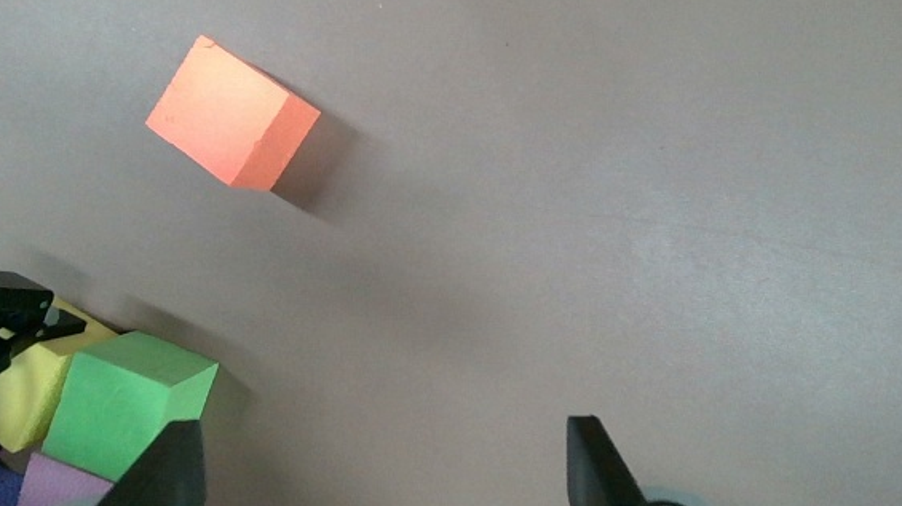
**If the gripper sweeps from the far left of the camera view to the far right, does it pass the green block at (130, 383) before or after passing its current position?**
before

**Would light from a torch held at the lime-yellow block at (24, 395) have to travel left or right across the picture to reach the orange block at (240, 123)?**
right

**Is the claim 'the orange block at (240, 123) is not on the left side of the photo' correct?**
no

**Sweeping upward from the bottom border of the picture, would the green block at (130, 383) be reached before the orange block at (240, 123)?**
yes

